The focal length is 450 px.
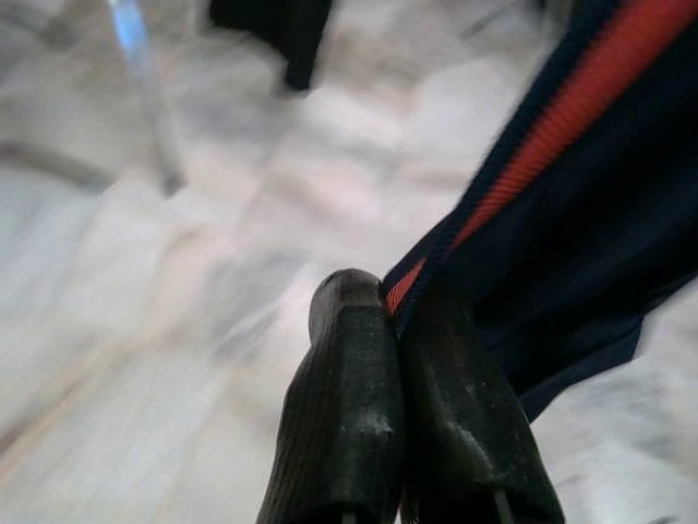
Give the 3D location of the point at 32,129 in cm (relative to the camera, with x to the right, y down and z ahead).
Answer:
(-64.0, -26.3, 86.6)

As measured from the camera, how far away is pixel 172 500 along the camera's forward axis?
0.600m

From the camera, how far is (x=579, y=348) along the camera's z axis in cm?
15.5

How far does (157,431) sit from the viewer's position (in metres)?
0.642

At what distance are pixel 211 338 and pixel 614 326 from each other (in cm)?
68.4

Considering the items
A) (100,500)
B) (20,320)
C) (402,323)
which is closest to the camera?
(402,323)

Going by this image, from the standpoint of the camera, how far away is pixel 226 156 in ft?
3.079

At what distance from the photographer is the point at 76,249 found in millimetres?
776

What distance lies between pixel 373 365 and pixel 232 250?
802 millimetres

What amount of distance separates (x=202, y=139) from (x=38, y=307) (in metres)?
0.455

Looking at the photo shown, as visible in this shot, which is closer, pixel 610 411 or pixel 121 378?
pixel 121 378

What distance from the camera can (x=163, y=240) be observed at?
810 mm

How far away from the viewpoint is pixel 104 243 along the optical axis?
0.787m

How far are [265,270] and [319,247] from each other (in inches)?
4.59

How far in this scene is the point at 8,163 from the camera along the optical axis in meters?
0.820

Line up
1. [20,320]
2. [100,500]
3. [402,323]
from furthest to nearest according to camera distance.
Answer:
1. [20,320]
2. [100,500]
3. [402,323]

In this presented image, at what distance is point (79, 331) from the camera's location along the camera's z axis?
0.716 meters

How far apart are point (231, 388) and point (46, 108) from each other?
2.323 feet

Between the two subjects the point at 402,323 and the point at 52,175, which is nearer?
the point at 402,323

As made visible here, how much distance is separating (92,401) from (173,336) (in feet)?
0.482

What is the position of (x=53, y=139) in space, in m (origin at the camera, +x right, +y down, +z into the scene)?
(-0.596, -0.243, 0.866)

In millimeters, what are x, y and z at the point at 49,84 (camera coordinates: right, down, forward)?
(-652, -379, 933)

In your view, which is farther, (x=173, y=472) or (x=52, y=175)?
(x=52, y=175)
